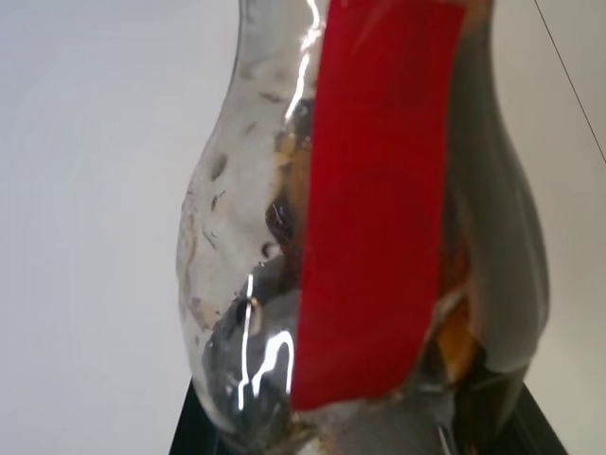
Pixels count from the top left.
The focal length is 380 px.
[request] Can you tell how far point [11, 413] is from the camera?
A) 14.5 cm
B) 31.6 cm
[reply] B
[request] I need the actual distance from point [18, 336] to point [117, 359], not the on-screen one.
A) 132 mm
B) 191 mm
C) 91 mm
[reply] C
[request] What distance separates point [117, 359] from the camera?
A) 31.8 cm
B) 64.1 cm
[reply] A
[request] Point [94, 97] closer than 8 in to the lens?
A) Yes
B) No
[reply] B
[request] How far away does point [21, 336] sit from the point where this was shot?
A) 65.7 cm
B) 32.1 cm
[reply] B
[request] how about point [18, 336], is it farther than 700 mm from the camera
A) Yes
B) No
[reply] B
